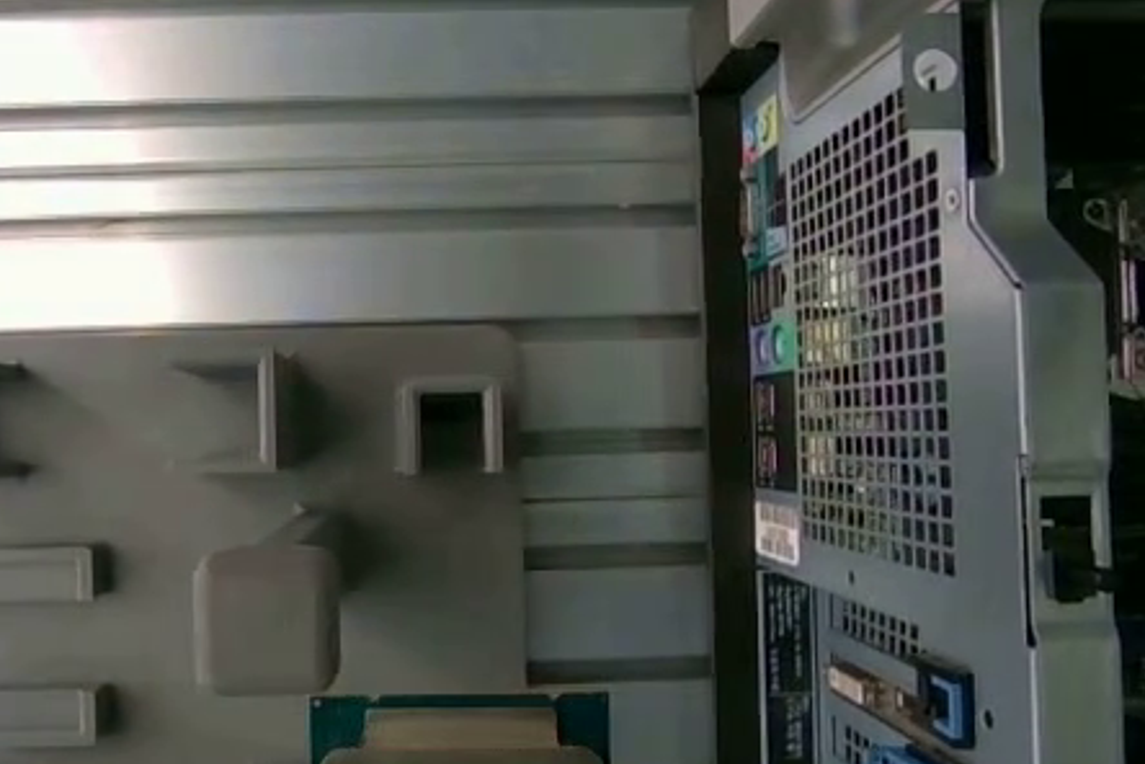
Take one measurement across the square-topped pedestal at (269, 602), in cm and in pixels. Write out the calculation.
Real span ≈ 3.0 cm
Edge pixels: (194, 602), (339, 602)
Span in the image = 339 - 194 = 145 px
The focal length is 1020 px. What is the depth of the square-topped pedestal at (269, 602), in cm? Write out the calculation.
Distance = focal length · real span / span in the image = 1020 · 3.0 / 145 = 21.1 cm
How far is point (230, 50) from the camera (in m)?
0.360
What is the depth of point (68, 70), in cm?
36.0
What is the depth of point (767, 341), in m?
0.326
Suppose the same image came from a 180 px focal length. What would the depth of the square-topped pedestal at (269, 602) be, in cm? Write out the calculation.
Distance = focal length · real span / span in the image = 180 · 3.0 / 145 = 3.7 cm
